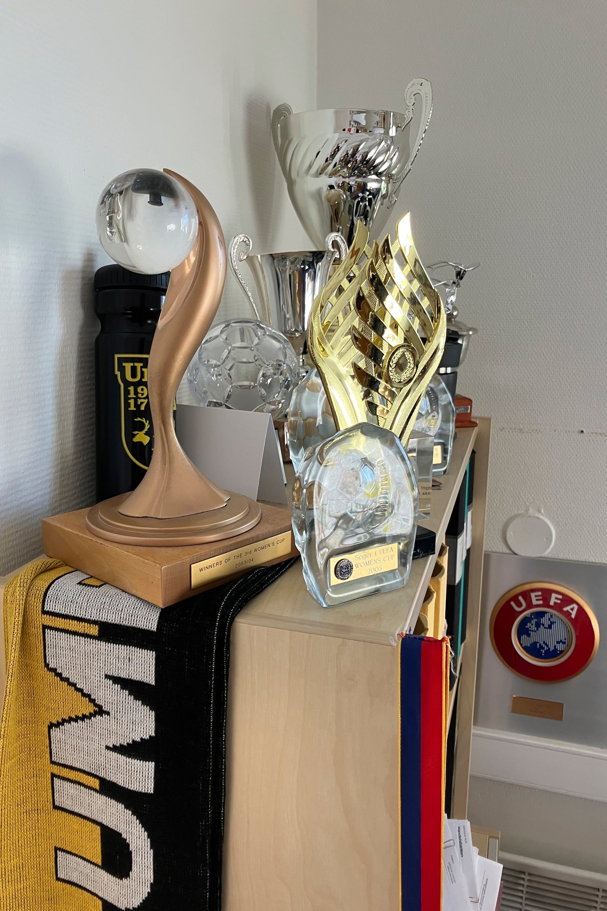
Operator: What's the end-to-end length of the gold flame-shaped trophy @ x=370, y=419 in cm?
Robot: 31 cm
